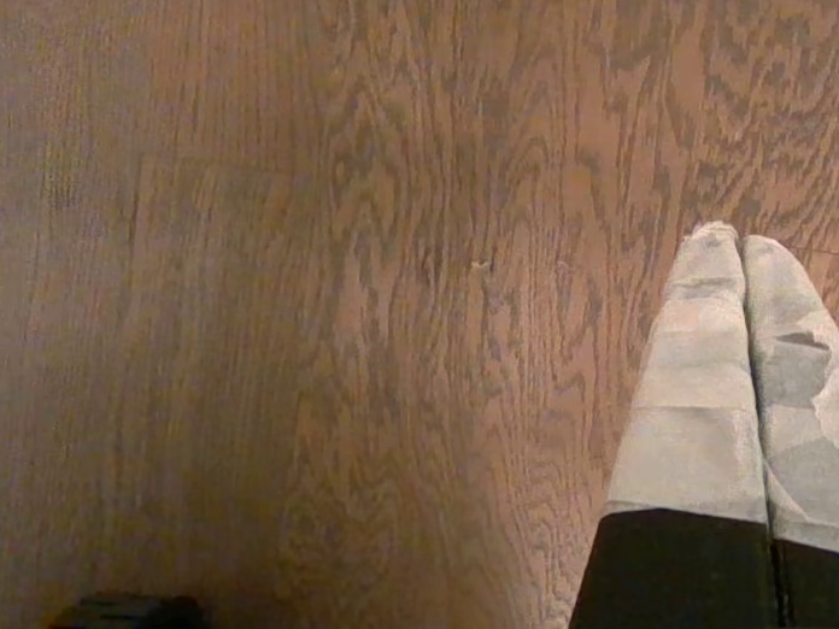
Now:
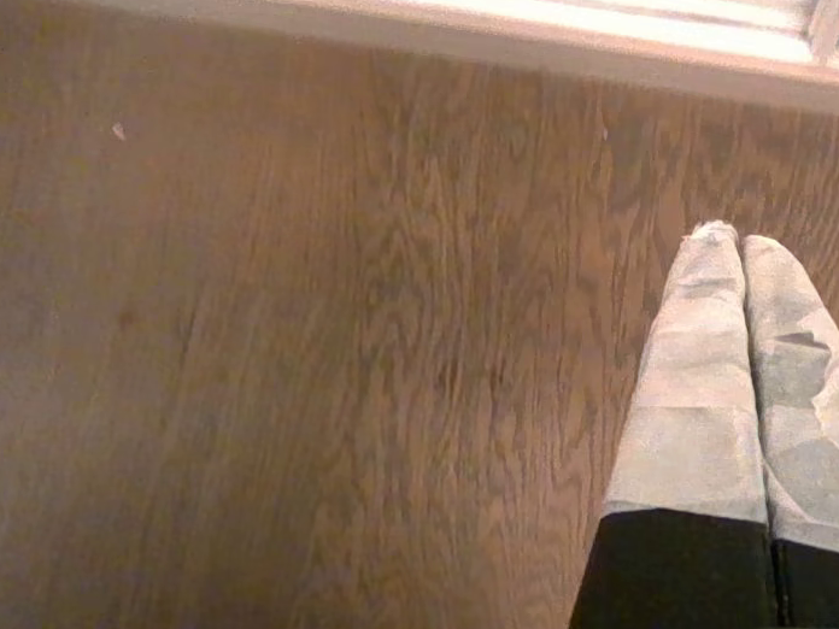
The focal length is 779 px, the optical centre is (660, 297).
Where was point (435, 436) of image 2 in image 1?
[421, 332]
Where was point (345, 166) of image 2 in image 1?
[293, 12]
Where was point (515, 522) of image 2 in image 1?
[513, 424]
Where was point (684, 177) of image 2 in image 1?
[703, 25]
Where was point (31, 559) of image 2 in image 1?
[3, 459]
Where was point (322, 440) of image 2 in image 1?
[297, 336]
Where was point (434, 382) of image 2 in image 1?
[416, 272]
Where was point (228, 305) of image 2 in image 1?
[174, 183]
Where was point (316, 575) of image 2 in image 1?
[304, 477]
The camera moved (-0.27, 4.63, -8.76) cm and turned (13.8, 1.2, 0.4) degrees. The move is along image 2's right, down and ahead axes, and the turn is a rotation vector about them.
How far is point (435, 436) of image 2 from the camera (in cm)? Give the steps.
Same point in image 1: (421, 332)
Lens distortion: small
Without the rotation = (421, 332) rotated by (-13.8, -1.2, -0.4) degrees = (394, 529)
Shift in y = 529 - 436 = 93 px
Pixels from centre = 529 - 297 = 232 px
Depth = (focal length * move down - pixels from centre * move ahead) / shift = (779 * 4.63 - 232 * (-8.76)) / 93 = (3606.77 - (-2032.32)) / 93 = 5639.09 / 93 = 60.6 cm
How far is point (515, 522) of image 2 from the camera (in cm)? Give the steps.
Same point in image 1: (513, 424)
Lens distortion: small
Without the rotation = (513, 424) rotated by (-13.8, -1.2, -0.4) degrees = (486, 631)
Shift in y = 631 - 522 = 109 px
Pixels from centre = 631 - 297 = 334 px
Depth = (focal length * move down - pixels from centre * move ahead) / shift = (779 * 4.63 - 334 * (-8.76)) / 109 = (3606.77 - (-2925.84)) / 109 = 6532.61 / 109 = 59.9 cm
